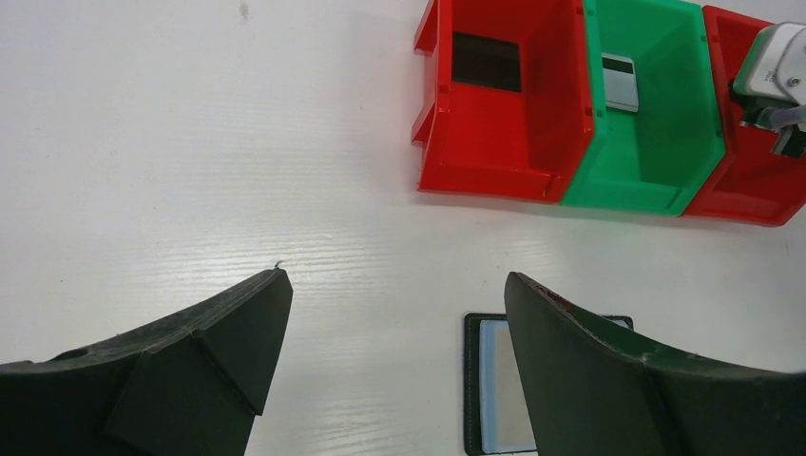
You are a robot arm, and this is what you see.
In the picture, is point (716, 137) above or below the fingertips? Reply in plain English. Point (716, 137) appears above the fingertips in the picture.
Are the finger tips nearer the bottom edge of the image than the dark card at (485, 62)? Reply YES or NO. YES.
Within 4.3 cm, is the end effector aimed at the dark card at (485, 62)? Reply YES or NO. NO
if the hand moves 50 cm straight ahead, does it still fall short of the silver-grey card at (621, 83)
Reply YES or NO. NO
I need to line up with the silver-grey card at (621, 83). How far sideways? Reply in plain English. With respect to the gripper tips, the lateral displacement of the silver-grey card at (621, 83) is 21.1 cm to the right.
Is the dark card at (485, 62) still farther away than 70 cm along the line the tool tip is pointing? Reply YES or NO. NO
